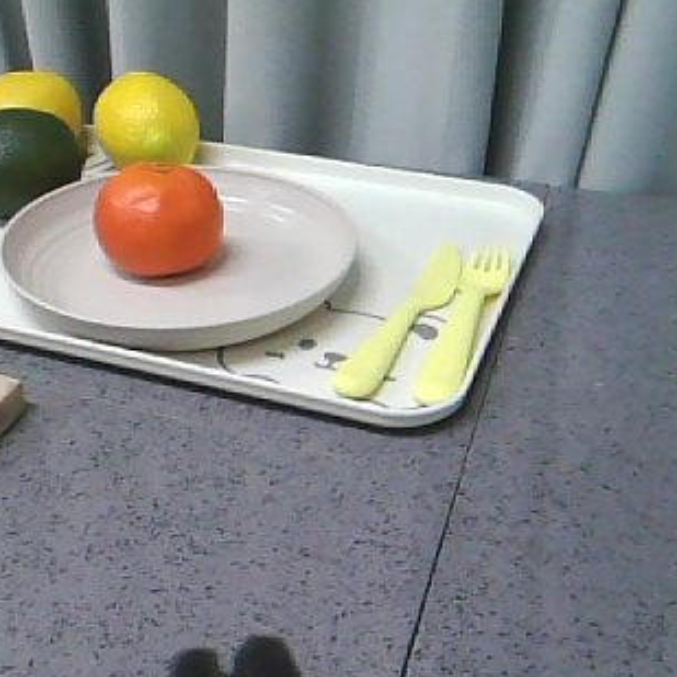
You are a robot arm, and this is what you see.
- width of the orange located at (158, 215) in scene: 2.7 inches
